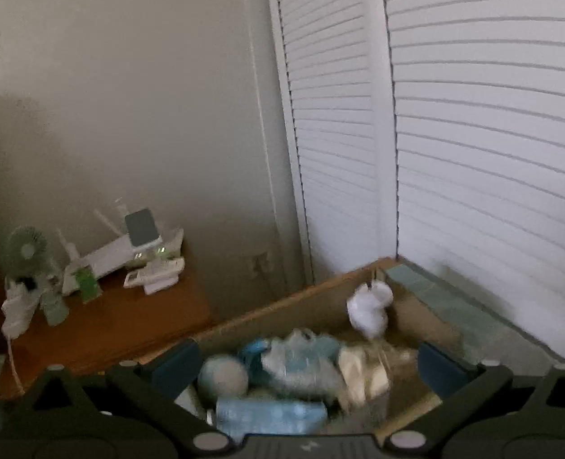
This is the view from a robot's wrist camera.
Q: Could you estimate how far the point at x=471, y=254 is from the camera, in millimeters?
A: I'd say 378 millimeters.
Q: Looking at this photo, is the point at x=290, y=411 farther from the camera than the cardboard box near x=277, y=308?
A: no
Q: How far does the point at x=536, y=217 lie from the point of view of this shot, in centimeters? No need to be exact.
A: It's roughly 27 centimeters from the lens.
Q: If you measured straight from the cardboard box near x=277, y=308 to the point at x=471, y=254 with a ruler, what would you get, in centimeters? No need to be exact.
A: Straight line: 26 centimeters.
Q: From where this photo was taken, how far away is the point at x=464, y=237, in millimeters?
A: About 384 millimeters.
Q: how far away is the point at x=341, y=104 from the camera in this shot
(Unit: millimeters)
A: Roughly 613 millimeters from the viewpoint.
